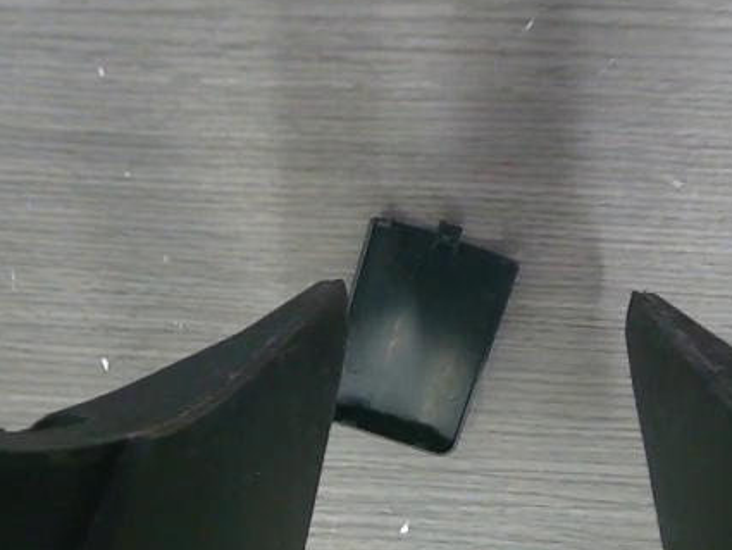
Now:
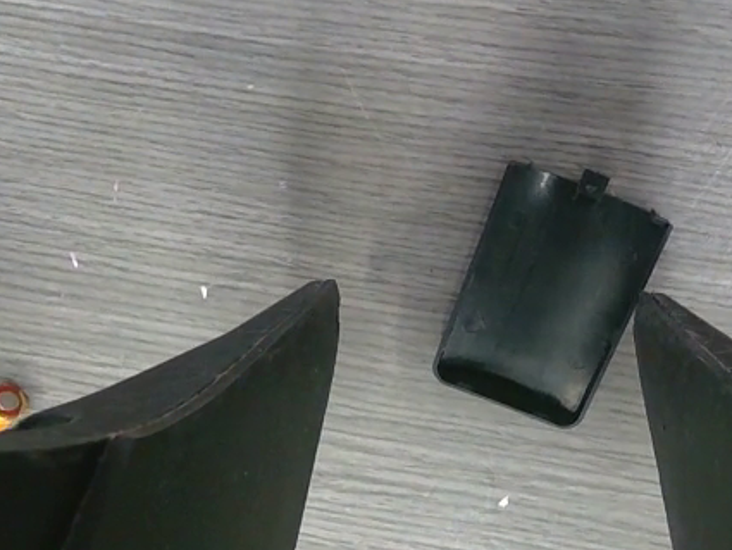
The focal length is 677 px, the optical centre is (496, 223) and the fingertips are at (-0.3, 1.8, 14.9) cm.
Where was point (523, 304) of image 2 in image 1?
[397, 346]
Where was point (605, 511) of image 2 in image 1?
[497, 526]
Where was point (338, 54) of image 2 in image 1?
[202, 138]
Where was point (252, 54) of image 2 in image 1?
[125, 145]
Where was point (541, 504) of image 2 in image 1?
[439, 526]
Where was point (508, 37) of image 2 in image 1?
[351, 110]
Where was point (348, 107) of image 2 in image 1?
[217, 184]
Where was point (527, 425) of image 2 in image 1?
[413, 454]
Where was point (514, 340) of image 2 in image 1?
[392, 378]
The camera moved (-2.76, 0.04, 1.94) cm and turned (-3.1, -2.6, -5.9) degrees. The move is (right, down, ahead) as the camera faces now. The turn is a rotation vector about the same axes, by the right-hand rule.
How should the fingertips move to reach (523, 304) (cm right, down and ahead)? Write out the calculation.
Same point in image 1: (397, 346)
Lens distortion: small
With the camera's turn undone = (397, 346) rotated by (3.1, 2.6, 5.9) degrees = (419, 299)
Parallax in x = 419 - 523 = -104 px
Pixels from centre = 419 - 496 = -77 px
Depth = (focal length * move right - pixels from centre * move ahead) / parallax = (677 * (-2.76) - (-77) * 1.94) / (-104) = (-1868.52 - (-149.38)) / (-104) = -1719.14 / (-104) = 16.5 cm
Right of the camera = (x - centre x) * depth / focal length = (523 - 496) * 16.5 / 677 = 0.7 cm
Down from the camera = (y - centre y) * depth / focal length = (304 - 223) * 16.5 / 677 = 2.0 cm
Offset = (right, down, depth) - fingertips = (0.7, 2.0, 16.5) - (-0.3, 1.8, 14.9) = (1.0, 0.2, 1.6) cm
Would the fingertips close on that exact spot? maybe
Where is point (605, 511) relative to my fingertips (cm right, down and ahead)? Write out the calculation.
Same point in image 1: (497, 526)
Lens distortion: small
With the camera's turn undone = (497, 526) rotated by (3.1, 2.6, 5.9) degrees = (499, 483)
Parallax in x = 499 - 605 = -106 px
Pixels from centre = 499 - 496 = 3 px
Depth = (focal length * move right - pixels from centre * move ahead) / parallax = (677 * (-2.76) - 3 * 1.94) / (-106) = (-1868.52 - 5.82) / (-106) = -1874.34 / (-106) = 17.7 cm
Right of the camera = (x - centre x) * depth / focal length = (605 - 496) * 17.7 / 677 = 2.8 cm
Down from the camera = (y - centre y) * depth / focal length = (511 - 223) * 17.7 / 677 = 7.5 cm
Offset = (right, down, depth) - fingertips = (2.8, 7.5, 17.7) - (-0.3, 1.8, 14.9) = (3.1, 5.7, 2.8) cm
Would the fingertips close on that exact spot? no
